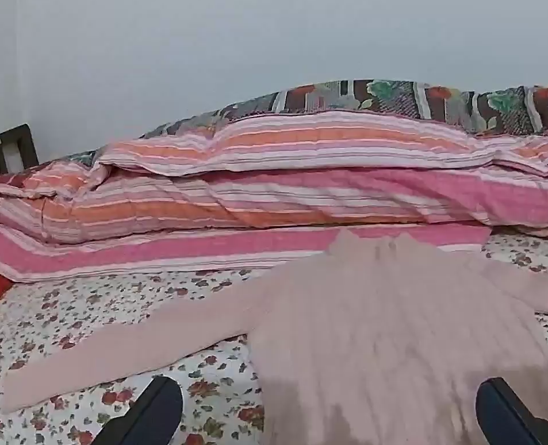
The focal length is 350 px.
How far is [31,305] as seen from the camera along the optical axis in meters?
0.565

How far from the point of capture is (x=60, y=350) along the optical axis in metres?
0.433

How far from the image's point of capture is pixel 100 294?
0.566 meters

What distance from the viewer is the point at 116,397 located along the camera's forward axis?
13.63 inches

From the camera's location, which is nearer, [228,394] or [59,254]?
[228,394]

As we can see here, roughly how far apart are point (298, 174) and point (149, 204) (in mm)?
299

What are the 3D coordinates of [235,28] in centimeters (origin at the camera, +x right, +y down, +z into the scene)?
(-11.5, -50.3, 81.3)

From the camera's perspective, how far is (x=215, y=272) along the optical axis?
592 mm

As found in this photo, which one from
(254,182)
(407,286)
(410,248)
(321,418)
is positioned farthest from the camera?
(254,182)

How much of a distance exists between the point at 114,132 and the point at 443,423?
1081 mm

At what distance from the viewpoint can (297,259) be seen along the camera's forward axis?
0.580 meters

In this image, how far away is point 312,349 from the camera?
1.273 ft

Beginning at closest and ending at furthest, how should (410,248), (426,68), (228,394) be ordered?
(228,394) < (410,248) < (426,68)

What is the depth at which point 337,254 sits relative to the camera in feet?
1.851

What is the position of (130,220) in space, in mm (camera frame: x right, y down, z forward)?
(-299, -13, 694)

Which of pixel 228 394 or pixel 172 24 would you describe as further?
pixel 172 24

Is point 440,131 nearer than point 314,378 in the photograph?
No

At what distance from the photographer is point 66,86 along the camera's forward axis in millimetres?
966

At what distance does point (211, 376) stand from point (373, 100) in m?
0.607

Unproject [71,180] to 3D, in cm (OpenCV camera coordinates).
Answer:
(-50.0, -12.1, 76.5)

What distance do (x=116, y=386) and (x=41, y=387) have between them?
128mm

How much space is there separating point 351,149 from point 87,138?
0.865 meters

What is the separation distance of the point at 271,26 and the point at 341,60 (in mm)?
197
